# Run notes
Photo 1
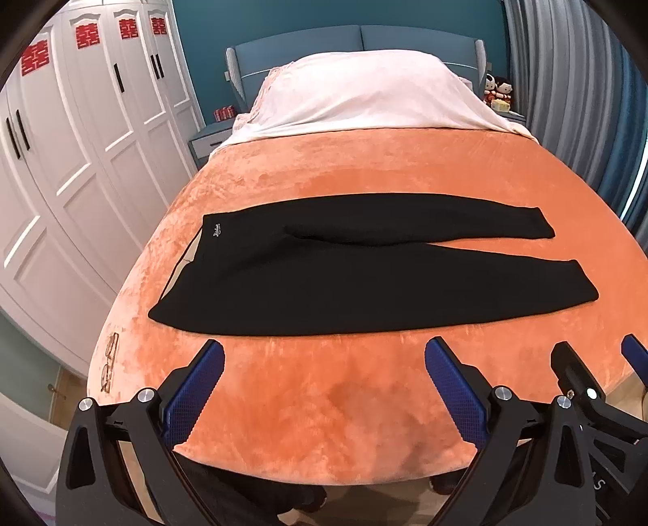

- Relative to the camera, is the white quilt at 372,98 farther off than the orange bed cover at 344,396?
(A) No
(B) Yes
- (B)
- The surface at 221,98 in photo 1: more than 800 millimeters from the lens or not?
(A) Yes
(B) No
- (A)
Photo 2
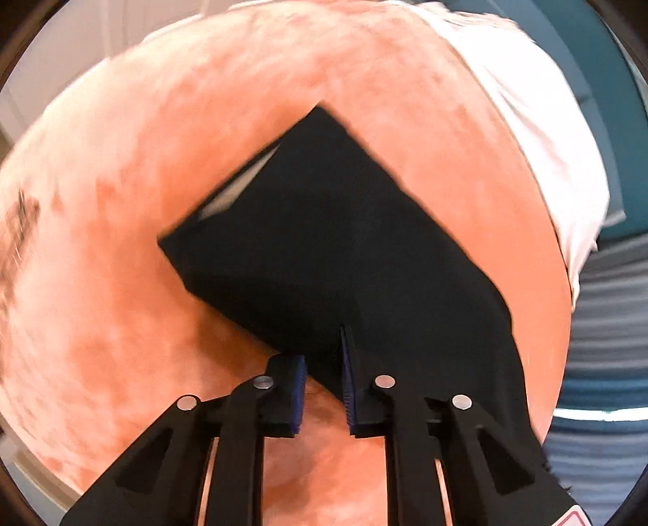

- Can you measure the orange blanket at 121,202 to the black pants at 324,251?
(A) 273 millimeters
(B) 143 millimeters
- (B)
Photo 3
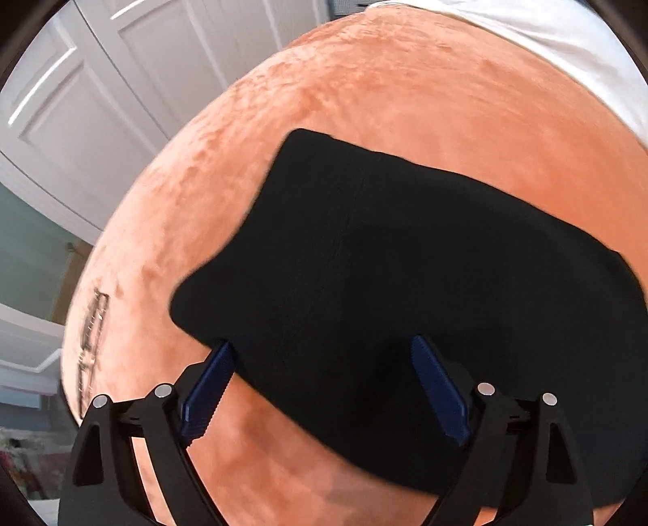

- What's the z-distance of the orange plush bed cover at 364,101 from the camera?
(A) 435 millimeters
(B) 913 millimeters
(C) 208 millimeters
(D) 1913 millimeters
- (C)
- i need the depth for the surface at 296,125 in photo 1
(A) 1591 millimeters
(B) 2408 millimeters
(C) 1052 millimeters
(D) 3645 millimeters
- (C)
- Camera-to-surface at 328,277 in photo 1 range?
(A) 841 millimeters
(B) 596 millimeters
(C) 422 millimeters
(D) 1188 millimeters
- (C)
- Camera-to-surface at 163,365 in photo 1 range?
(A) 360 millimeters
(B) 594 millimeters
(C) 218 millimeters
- (A)
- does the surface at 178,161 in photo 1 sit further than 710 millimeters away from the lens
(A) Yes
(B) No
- (A)
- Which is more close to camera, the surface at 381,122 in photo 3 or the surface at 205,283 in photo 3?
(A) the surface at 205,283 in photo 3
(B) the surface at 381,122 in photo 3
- (A)
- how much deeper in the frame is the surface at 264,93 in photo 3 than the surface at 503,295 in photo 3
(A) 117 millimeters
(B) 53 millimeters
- (A)
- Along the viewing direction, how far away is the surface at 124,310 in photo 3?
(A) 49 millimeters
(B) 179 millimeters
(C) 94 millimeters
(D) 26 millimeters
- (B)
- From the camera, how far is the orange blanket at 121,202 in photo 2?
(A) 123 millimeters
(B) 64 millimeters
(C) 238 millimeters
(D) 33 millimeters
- (A)
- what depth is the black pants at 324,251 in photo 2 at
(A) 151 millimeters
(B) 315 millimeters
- (A)
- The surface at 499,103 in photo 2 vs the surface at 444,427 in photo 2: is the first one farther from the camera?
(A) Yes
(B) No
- (A)
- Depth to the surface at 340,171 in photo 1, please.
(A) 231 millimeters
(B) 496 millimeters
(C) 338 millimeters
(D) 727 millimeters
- (D)
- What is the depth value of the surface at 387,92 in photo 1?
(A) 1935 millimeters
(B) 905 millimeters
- (B)
